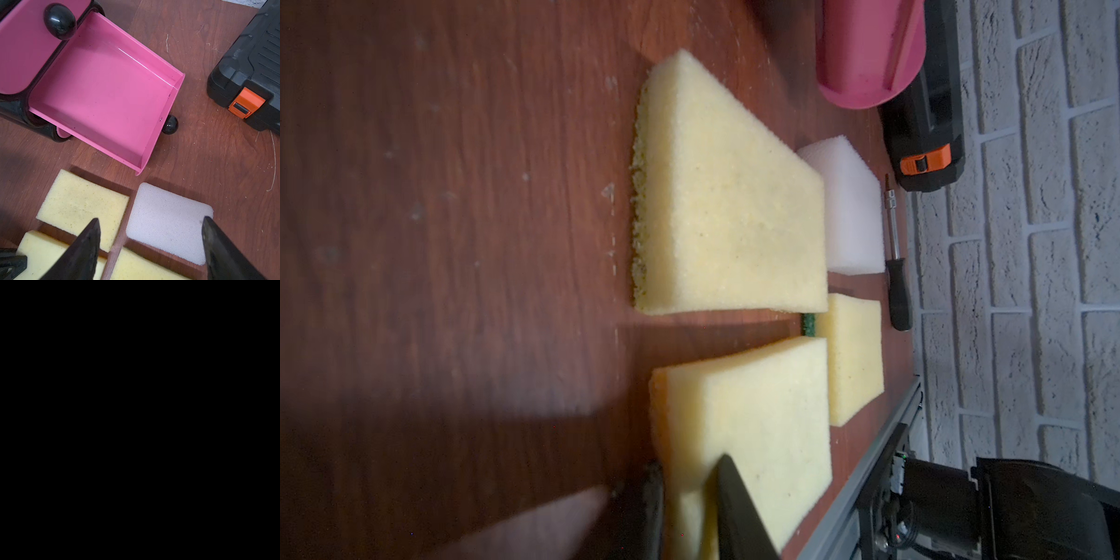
Q: Work out how far left or right the white sponge near (168, 218) is from the claw. I need it in cm.
A: 2.2 cm right
Q: you need to point at the pink drawer near (101, 92) - up or down in your camera picture?
A: up
Q: How far do I shift left or right to line up with the pink drawer near (101, 92) in cm?
A: 8.0 cm left
